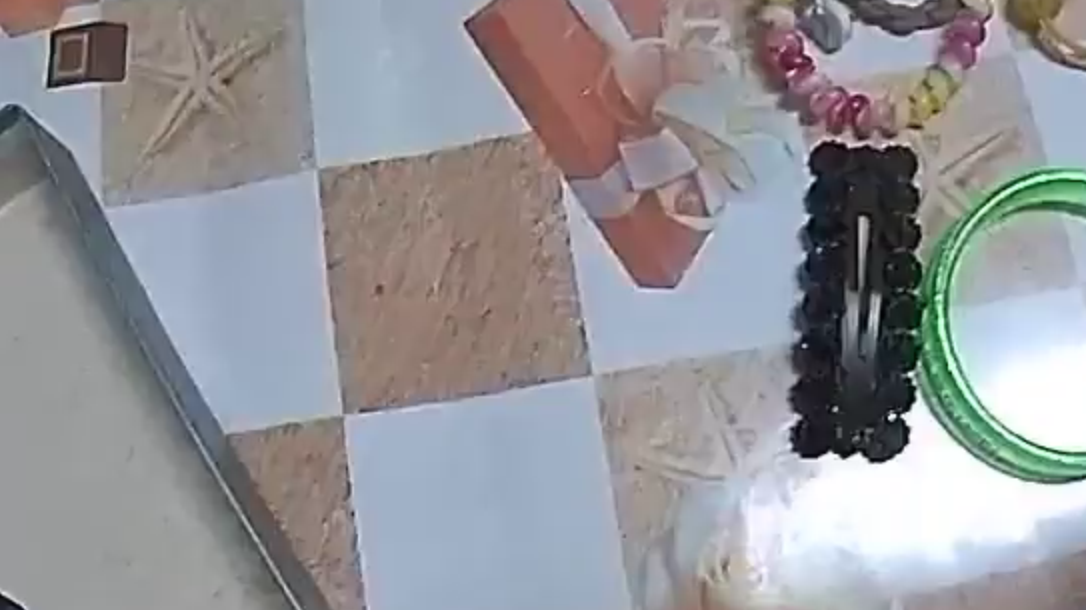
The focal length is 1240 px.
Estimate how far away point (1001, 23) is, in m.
0.32
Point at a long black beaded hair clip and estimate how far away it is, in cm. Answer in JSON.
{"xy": [855, 327], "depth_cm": 29.4}
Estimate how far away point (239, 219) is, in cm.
32.3
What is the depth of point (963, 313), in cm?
30.0
